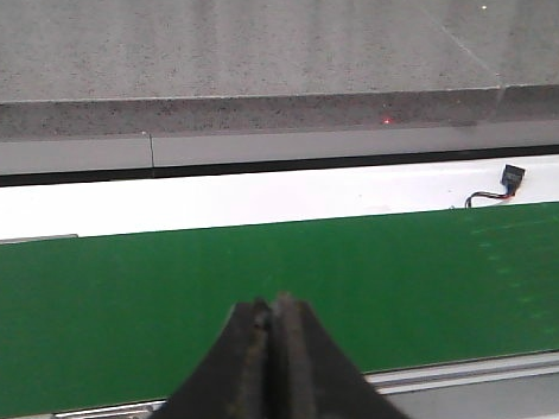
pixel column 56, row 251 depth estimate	423 millimeters
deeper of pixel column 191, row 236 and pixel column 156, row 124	Pixel column 156, row 124
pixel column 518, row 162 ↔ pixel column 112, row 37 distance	497 millimeters
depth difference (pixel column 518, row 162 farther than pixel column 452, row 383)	316 millimeters
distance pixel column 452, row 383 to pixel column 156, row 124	372 millimeters
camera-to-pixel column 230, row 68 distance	632 millimeters
